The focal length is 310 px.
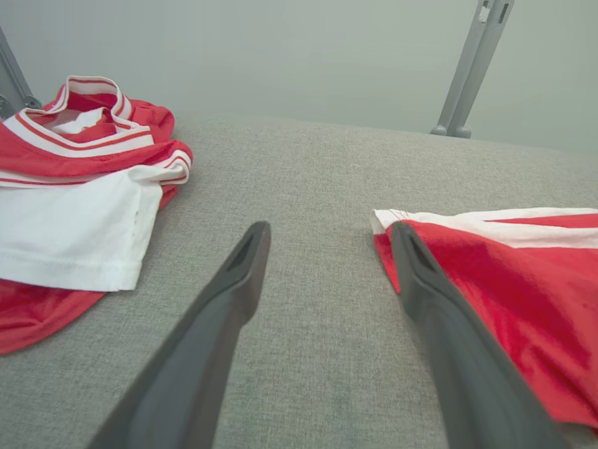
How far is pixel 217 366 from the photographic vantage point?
0.071m

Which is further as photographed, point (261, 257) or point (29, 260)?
point (29, 260)

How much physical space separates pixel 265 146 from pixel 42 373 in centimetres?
24.1

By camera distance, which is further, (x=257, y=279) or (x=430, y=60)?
(x=430, y=60)

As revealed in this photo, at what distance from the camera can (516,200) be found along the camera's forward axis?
26.2 centimetres

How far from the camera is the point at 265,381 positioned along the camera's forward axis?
160 millimetres

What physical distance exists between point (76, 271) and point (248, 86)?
0.571 m

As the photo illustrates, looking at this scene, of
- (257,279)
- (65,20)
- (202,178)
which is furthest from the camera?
(65,20)

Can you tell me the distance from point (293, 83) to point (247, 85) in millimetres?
97

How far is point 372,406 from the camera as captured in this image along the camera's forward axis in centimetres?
15.2

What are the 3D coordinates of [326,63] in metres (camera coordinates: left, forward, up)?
(-0.058, 0.617, 0.333)

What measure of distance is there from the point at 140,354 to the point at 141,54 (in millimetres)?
631

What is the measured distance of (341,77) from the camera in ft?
2.089

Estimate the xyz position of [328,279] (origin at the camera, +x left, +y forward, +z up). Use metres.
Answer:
(-0.020, 0.202, -0.036)

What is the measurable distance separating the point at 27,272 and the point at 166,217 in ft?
0.285

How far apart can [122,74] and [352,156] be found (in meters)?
0.569

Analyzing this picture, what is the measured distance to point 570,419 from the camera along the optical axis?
0.461 feet

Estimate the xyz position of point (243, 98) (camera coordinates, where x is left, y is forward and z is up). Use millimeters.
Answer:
(120, 669, 275)

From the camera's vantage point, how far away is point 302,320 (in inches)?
7.18

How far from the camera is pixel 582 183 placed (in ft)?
0.956

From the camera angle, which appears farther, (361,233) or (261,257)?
(361,233)

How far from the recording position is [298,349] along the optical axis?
0.171m

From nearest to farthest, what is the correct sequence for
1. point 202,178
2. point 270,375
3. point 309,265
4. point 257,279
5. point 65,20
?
point 257,279
point 270,375
point 309,265
point 202,178
point 65,20
